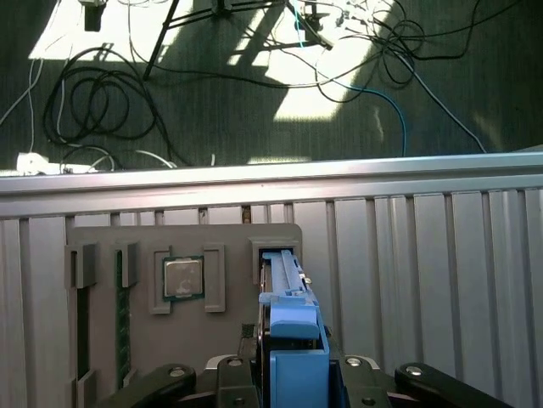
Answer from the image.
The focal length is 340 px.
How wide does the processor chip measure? 3.3 cm.
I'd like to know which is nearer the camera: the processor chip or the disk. The disk.
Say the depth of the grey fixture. 29.3 cm.
